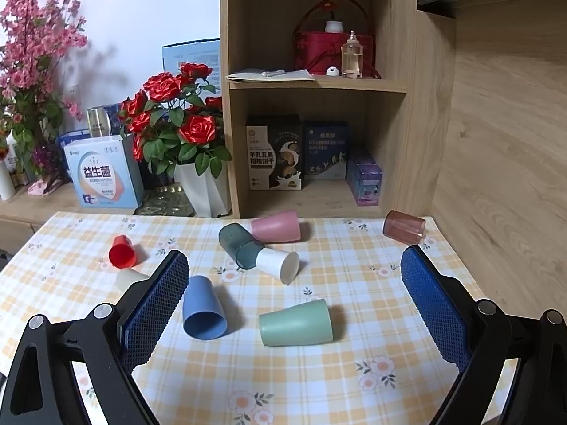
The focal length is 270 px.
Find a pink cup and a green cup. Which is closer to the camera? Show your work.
Pink cup: at (275, 227), depth ≈ 60.2 cm
Green cup: at (295, 322), depth ≈ 36.3 cm
Compare the depths: 36.3 < 60.2
Closer: green cup
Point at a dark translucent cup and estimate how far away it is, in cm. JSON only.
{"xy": [240, 246], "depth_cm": 53.8}
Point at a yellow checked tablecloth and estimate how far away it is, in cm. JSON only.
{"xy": [306, 385], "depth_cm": 31.4}
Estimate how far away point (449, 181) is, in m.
0.621
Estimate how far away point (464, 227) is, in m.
0.545
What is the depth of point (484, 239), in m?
0.466
